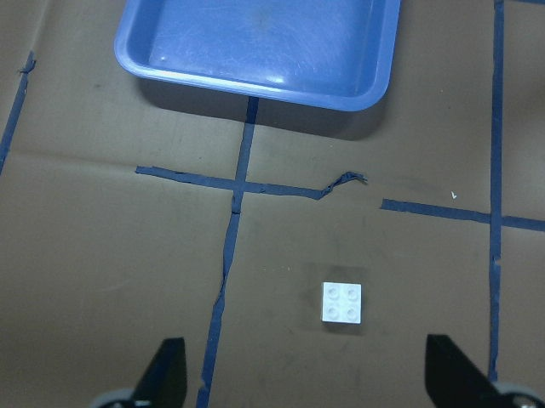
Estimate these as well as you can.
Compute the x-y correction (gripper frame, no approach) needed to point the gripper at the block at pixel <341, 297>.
Move 44 millimetres right and 39 millimetres down.
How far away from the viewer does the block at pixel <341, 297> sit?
About 330 millimetres.
